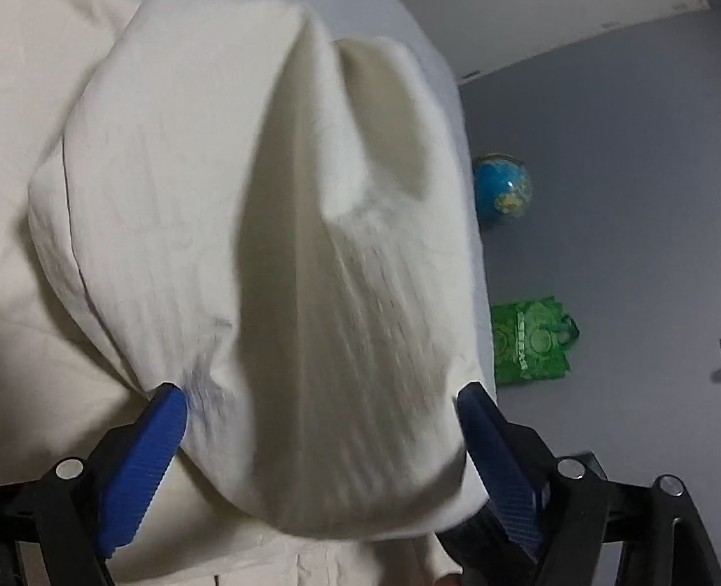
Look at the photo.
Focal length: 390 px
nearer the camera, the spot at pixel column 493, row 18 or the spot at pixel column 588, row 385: The spot at pixel column 588, row 385
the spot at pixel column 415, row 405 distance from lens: 0.11m
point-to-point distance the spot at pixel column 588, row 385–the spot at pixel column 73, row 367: 1.48m
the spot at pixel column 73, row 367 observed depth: 0.12m
